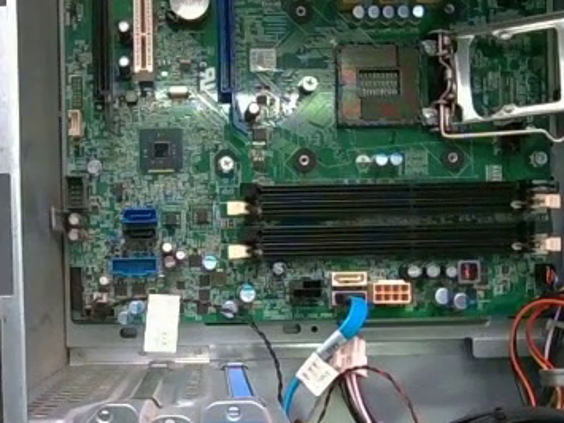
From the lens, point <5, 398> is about 154 millimeters away.
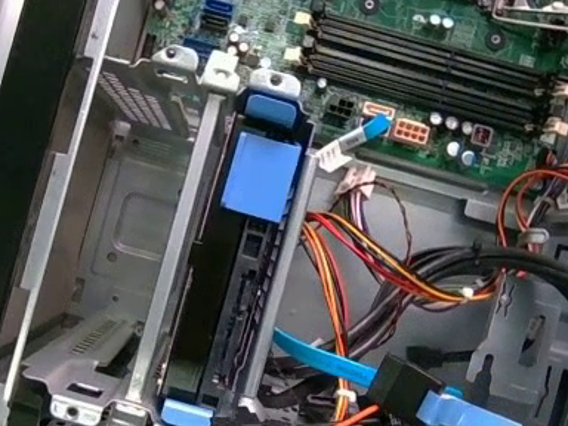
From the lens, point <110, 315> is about 329 millimeters away.
